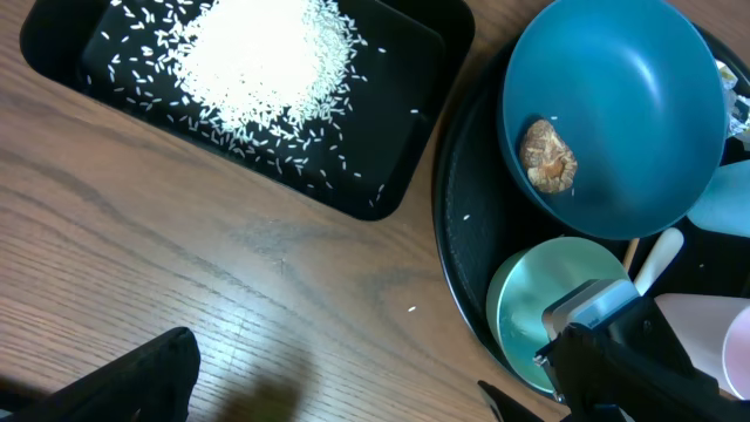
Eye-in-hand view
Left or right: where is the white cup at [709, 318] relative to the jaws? right
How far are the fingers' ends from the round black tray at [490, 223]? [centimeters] approx 25.4 centimeters
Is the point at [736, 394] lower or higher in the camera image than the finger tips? The point at [736, 394] is lower in the camera image.
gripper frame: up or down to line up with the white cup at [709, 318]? In the tool frame, the vertical direction toward the white cup at [709, 318] is down.
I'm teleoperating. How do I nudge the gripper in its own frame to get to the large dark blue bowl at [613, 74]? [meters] It's 0.215 meters right, 0.033 meters up and 0.295 meters forward in the gripper's frame.
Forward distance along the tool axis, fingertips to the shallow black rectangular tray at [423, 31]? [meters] 0.287 meters.
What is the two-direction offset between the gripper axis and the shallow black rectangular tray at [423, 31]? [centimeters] Go 3.9 centimeters right and 6.8 centimeters up.
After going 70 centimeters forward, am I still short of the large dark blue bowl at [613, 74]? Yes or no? no
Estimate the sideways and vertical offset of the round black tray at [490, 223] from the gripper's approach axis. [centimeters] To line the gripper up with the round black tray at [490, 223] in its own frame, it should move 9.7 centimeters right and 8.2 centimeters down.
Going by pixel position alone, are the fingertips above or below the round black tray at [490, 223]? The fingertips appear below the round black tray at [490, 223] in the frame.
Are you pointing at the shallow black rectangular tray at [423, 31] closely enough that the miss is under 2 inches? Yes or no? no
